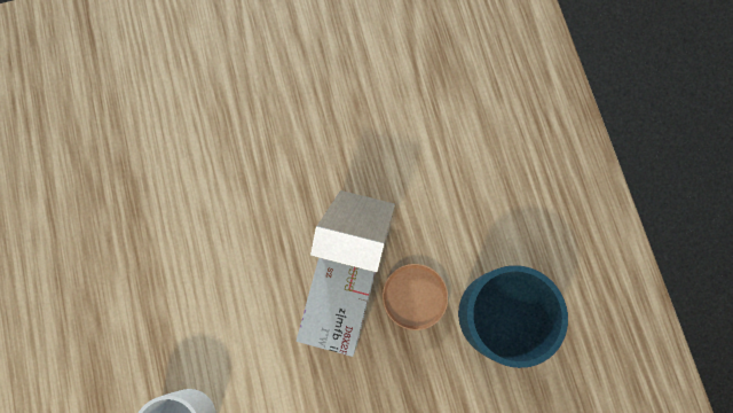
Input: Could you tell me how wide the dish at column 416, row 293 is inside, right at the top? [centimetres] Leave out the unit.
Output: 5
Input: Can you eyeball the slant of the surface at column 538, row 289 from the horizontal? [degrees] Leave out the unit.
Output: 88
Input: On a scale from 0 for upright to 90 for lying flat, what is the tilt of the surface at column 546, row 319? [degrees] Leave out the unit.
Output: 3
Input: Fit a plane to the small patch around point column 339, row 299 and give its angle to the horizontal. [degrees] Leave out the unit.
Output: 0
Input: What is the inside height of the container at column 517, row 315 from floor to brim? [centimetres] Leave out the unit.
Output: 5
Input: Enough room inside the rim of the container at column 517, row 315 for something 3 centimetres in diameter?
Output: yes
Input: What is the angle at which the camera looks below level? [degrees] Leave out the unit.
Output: 79
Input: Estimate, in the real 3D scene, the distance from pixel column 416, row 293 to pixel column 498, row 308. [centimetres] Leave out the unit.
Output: 7
